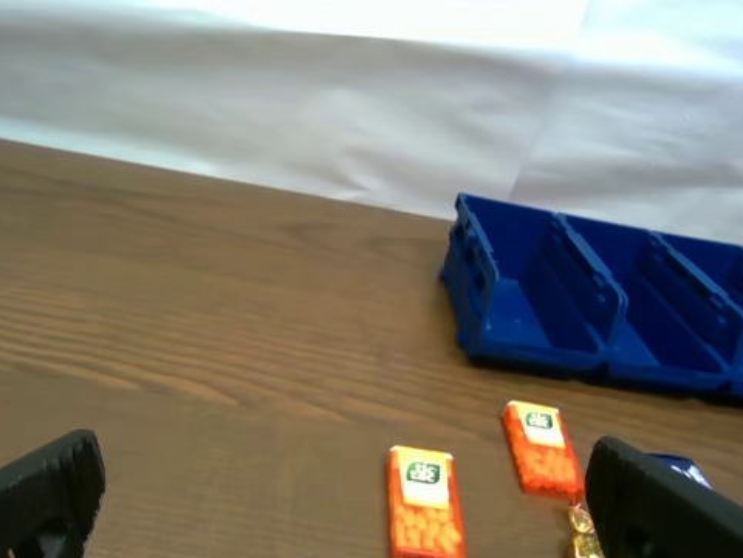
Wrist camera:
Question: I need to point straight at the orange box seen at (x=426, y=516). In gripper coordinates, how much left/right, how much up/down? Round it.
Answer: 4 centimetres to the right / 16 centimetres down

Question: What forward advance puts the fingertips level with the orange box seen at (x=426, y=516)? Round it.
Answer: about 12 centimetres

